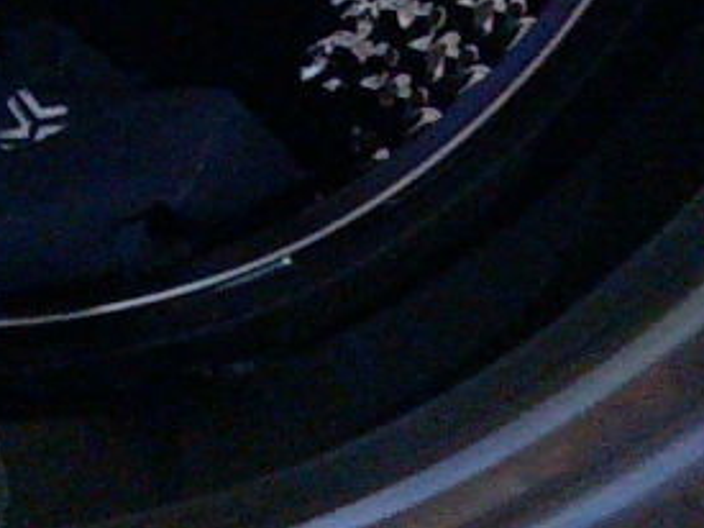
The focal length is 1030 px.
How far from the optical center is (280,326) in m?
0.350

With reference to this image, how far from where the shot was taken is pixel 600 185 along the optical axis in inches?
11.87

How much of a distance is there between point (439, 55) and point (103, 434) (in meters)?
0.309

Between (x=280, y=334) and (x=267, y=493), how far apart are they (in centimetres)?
6.2

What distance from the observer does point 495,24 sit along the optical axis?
53.8 centimetres

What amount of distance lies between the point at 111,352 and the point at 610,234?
16.4 centimetres

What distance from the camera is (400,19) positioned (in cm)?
56.5

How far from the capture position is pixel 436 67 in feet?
1.779

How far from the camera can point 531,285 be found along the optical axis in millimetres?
314

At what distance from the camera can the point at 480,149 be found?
13.52 inches

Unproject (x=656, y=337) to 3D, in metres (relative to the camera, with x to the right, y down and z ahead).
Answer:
(0.088, 0.021, 0.300)

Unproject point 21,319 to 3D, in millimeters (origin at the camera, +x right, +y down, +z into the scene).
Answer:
(-113, 19, 344)

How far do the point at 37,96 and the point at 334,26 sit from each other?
179 mm

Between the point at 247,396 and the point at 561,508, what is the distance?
11.7 cm

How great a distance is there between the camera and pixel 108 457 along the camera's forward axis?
0.306 m

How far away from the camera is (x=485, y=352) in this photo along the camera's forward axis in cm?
31.4

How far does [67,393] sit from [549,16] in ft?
0.637

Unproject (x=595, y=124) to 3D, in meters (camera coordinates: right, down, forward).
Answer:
(0.072, -0.041, 0.307)
